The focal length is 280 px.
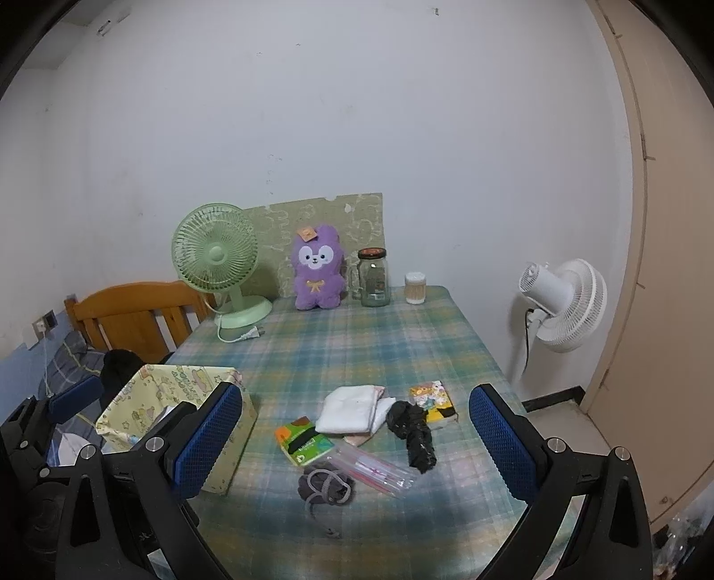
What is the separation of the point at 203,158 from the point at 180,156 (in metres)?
0.094

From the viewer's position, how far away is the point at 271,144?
2.110 feet

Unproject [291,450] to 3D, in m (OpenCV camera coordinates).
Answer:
(-0.081, 0.183, 0.313)

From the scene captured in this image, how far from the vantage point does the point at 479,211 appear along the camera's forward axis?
724mm

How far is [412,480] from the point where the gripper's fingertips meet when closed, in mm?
237

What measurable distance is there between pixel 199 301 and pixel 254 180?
0.424 metres

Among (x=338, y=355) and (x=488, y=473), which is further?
(x=338, y=355)

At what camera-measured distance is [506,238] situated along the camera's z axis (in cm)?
75.7

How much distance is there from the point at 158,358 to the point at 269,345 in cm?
71.5

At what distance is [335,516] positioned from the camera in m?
0.244

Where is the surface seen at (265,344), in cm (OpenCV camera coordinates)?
(-20.3, 8.4, 59.8)

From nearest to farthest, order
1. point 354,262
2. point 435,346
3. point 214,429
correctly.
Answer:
point 214,429 → point 435,346 → point 354,262

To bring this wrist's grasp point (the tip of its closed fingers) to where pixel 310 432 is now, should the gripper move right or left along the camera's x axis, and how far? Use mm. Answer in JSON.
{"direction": "left", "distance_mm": 59}

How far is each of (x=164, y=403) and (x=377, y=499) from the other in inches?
15.26

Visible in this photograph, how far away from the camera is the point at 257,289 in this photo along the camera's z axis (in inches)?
32.70

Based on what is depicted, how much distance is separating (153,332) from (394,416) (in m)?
0.988

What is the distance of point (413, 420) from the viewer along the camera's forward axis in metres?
0.315

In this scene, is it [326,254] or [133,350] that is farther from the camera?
[133,350]

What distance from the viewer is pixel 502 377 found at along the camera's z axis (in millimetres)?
419

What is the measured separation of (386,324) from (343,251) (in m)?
0.273

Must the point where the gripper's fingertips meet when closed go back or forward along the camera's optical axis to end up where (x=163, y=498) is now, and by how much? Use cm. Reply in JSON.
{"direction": "back", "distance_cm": 8.6}

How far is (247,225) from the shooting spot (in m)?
0.582

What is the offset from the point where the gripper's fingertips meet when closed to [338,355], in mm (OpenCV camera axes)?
(-33, 57, 407)

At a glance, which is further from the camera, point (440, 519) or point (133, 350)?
point (133, 350)

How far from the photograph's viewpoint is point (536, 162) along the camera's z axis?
25.32 inches

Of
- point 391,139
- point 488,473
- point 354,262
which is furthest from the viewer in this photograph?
point 354,262

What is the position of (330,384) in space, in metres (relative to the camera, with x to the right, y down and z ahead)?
(-0.043, 0.133, 0.461)
